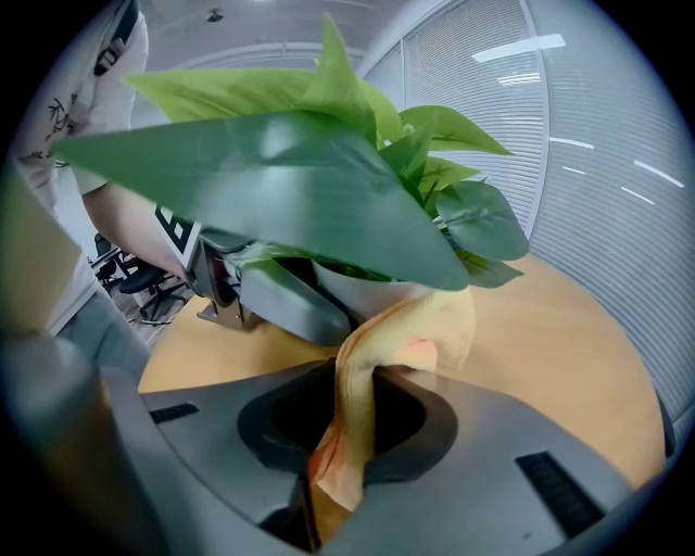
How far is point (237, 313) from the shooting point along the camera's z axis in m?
0.133

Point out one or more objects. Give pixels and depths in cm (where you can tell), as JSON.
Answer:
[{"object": "pot wall", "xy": [364, 288]}, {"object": "yellow-orange cloth", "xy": [358, 370], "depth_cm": 8.9}]

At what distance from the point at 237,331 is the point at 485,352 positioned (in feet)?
0.969

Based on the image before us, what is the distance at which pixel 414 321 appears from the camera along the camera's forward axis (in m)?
0.098

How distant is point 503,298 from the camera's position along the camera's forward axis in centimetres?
21.8

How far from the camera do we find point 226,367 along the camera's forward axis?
135 millimetres

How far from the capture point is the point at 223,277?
0.105 meters

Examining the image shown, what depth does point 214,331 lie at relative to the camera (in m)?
0.165

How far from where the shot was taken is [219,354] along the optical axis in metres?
0.144

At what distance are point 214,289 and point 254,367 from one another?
0.091 m

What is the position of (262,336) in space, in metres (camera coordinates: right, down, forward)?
(-0.099, 0.066, 0.166)

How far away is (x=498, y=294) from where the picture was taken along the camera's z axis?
22.7 centimetres

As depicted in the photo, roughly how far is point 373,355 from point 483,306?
0.226 meters

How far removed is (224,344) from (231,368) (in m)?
0.035

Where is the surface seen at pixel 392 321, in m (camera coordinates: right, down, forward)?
(0.026, 0.027, 0.097)
